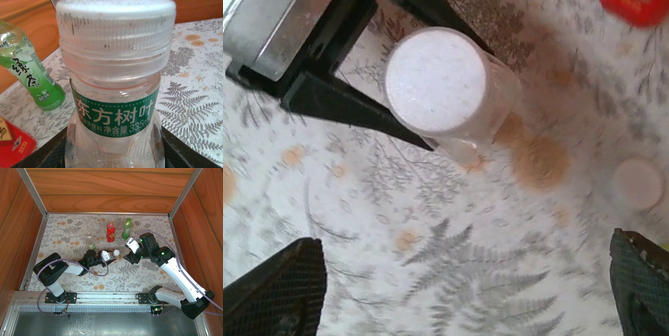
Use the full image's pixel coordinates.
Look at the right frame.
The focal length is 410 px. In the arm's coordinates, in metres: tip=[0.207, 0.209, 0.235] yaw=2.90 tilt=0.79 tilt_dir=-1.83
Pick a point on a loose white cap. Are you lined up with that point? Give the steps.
Loose white cap: at (638, 182)
Where the gripper would land if lowered vertically: (461, 255)
Error right in the image ≈ 0.139 m
Error up in the image ≈ 0.051 m
Image right, in the arm's axes = (cos(yaw), sin(yaw)) = (cos(2.90), sin(2.90)) = (-0.971, 0.239)
Image up, in the arm's axes = (-sin(yaw), cos(yaw)) = (-0.239, -0.971)
Move = error right · image right + error up · image up = 0.139 · (-0.971, 0.239) + 0.051 · (-0.239, -0.971) = (-0.147, -0.016) m
New position = tip + move = (0.207, 0.209) + (-0.147, -0.016) = (0.060, 0.193) m
Length of the move = √((-0.147)² + (-0.016)²) = 0.148 m
Lined up (within 0.02 m)? 0.148 ≥ 0.02, so no
